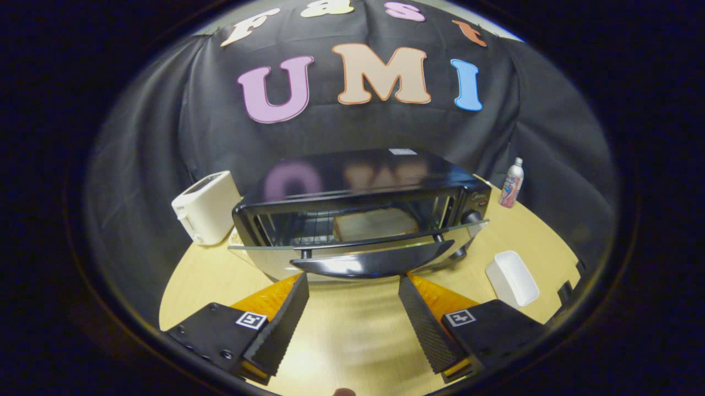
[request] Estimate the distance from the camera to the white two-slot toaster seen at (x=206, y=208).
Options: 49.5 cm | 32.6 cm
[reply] 32.6 cm
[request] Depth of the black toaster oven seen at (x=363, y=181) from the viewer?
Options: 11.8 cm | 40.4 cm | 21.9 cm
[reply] 21.9 cm
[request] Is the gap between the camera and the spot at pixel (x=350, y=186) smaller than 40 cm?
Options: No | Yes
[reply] Yes
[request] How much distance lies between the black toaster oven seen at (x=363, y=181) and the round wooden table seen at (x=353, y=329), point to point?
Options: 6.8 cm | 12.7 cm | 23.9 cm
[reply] 23.9 cm
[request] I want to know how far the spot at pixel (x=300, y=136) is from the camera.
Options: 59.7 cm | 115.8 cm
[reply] 59.7 cm
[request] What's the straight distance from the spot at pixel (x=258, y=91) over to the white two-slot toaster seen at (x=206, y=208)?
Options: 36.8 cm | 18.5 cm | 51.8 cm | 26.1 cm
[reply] 51.8 cm
